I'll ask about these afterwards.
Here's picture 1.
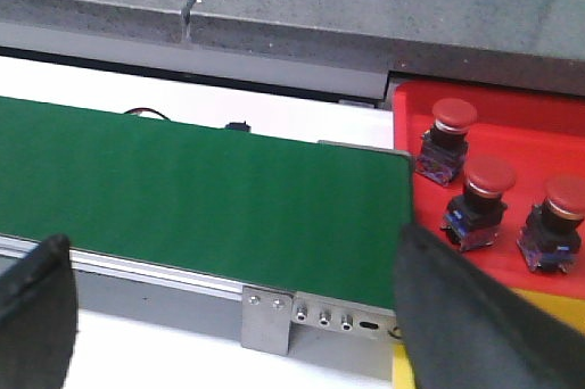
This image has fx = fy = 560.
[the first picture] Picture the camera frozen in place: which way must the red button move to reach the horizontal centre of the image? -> left
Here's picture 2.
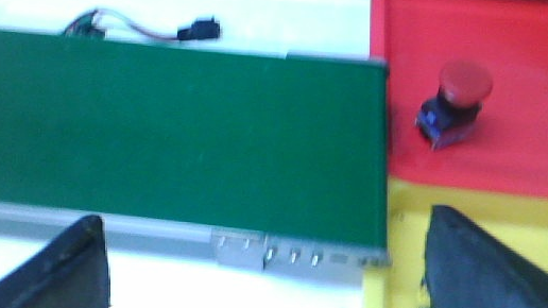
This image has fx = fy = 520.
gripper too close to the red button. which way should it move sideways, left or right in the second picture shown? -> left
